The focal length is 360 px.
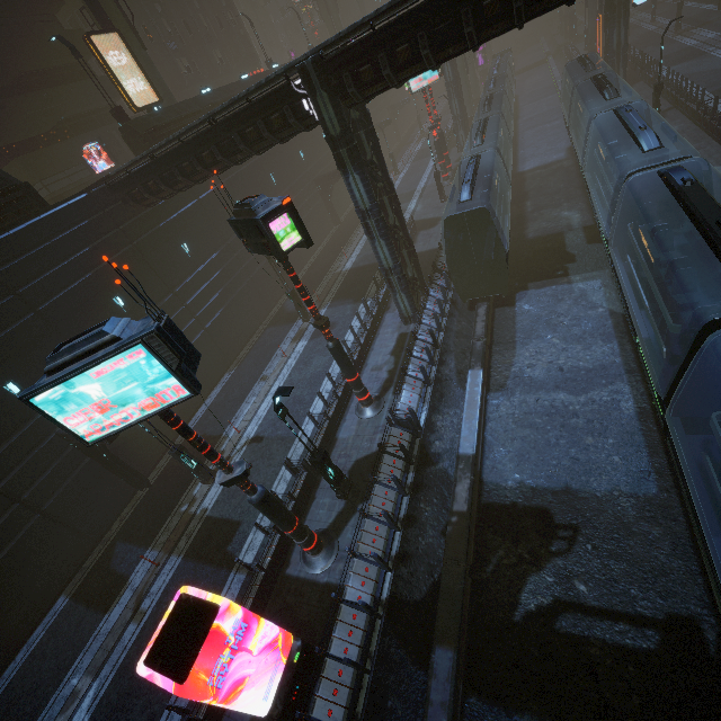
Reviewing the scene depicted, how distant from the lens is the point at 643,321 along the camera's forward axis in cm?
1105

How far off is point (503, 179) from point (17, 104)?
32.3m

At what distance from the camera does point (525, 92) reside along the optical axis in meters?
52.4

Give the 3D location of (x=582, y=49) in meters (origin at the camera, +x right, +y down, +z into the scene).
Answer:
(32.96, -46.15, 53.41)

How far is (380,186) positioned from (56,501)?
20.4m

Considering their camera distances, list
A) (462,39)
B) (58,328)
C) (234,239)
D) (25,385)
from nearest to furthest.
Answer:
1. (462,39)
2. (25,385)
3. (58,328)
4. (234,239)

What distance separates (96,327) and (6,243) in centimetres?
1321

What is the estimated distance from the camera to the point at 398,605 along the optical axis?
34.2 ft

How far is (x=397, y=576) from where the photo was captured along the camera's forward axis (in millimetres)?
10828

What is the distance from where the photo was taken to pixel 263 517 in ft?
46.5

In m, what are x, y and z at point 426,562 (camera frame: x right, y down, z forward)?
(2.08, 6.38, 11.37)

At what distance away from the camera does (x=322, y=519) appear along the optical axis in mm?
13039

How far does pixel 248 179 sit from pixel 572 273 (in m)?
23.7

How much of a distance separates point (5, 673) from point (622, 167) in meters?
31.2

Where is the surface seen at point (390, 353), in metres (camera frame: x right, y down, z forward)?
(1.54, -0.38, 18.58)

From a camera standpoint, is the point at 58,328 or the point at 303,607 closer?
the point at 303,607

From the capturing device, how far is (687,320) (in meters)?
8.60

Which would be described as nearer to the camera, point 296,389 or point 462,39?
point 462,39

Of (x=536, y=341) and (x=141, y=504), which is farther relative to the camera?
(x=141, y=504)

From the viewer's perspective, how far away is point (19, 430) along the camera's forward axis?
48.4ft

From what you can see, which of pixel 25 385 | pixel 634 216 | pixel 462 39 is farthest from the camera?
pixel 25 385

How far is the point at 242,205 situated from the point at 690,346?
1180 cm

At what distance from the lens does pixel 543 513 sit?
11.3 metres
